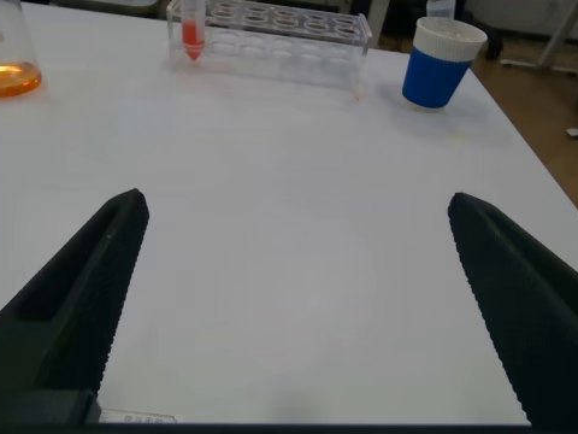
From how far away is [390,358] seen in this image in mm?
246

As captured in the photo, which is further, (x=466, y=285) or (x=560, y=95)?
(x=560, y=95)

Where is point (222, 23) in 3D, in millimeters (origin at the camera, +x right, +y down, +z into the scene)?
(-84, -241, 485)

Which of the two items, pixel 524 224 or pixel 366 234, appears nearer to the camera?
pixel 366 234

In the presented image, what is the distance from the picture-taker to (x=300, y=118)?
444 millimetres

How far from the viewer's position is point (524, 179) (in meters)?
0.41

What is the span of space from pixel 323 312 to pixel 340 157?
187 mm

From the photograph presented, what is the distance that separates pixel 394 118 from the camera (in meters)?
0.47

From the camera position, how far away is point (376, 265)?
301 millimetres

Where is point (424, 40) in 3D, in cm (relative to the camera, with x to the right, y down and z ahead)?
(15.1, -19.7, 44.6)

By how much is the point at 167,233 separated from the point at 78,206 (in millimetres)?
77

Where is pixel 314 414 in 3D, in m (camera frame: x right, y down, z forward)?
(0.014, 0.109, 0.215)

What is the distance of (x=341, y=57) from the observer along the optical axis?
50.4 centimetres

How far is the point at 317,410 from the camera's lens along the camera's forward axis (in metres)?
0.22

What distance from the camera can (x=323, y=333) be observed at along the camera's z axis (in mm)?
252

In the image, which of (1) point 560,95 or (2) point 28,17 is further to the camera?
(1) point 560,95

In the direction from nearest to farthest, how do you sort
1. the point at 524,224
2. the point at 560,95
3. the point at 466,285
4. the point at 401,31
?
the point at 466,285 → the point at 524,224 → the point at 560,95 → the point at 401,31

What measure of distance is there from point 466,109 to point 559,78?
290.6 cm

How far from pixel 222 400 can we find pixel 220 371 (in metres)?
0.02

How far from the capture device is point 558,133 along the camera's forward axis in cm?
216.6

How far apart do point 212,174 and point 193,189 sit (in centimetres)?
2.7

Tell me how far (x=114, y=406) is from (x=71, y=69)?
0.42 metres

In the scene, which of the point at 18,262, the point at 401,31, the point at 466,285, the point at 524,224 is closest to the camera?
the point at 18,262
